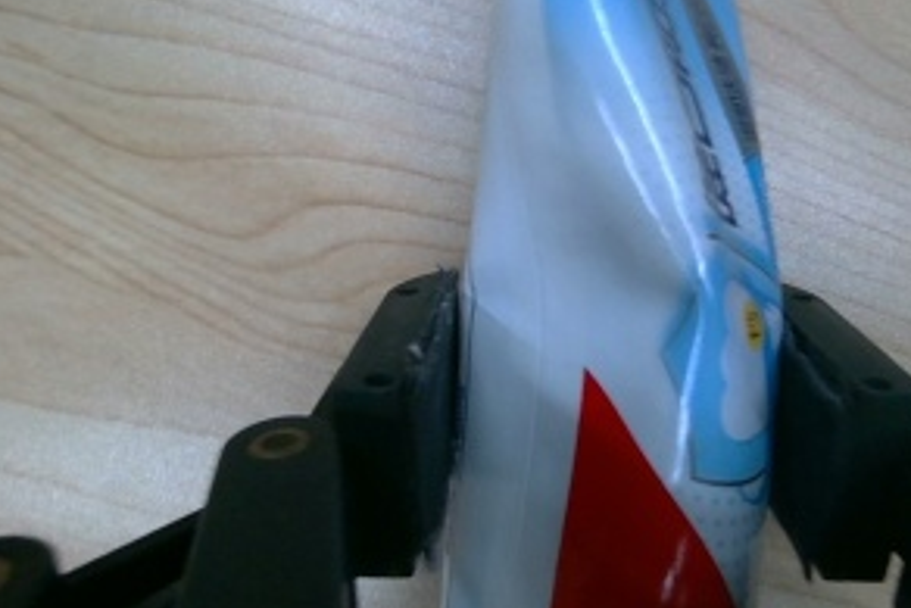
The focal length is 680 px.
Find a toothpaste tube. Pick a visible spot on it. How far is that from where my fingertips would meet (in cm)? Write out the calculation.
Where the fingertips would meet: at (595, 344), depth ~ 11.2 cm
Toothpaste tube: at (622, 294), depth ~ 6.6 cm
Ahead = object depth - fingertip depth = 6.6 - 11.2 = -4.6 cm
Right of the fingertips ~ -0.1 cm
Down from the fingertips ~ -0.8 cm
Total distance = sqrt(ahead**2 + right**2 + down**2) = sqrt((-4.6)**2 + (-0.1)**2 + (-0.8)**2) = 4.7 cm
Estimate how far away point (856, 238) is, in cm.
11.5
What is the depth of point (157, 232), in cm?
10.8
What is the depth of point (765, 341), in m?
0.07
